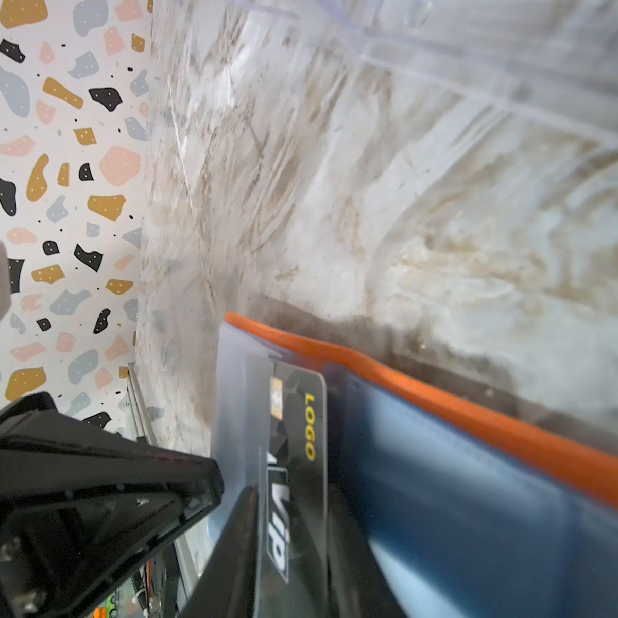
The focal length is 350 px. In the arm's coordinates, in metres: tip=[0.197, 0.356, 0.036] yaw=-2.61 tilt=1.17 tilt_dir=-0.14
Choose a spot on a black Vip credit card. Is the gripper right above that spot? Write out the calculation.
Black Vip credit card: pixel (286, 389)
Where the gripper would land: (288, 504)
Error right in the image ≈ 0.000 m
Error up in the image ≈ 0.029 m
Image right, in the arm's axes = (cos(yaw), sin(yaw)) = (cos(-2.61), sin(-2.61)) = (-0.862, -0.507)
Image up, in the arm's axes = (-sin(yaw), cos(yaw)) = (0.507, -0.862)
Move = error right × image right + error up × image up = 0.000 × (-0.862, -0.507) + 0.029 × (0.507, -0.862) = (0.015, -0.025) m
New position = tip + move = (0.197, 0.356) + (0.015, -0.025) = (0.212, 0.331) m
Length of the move = √(0.015² + (-0.025)²) = 0.029 m
Lined up (within 0.02 m)? 0.029 ≥ 0.02, so no
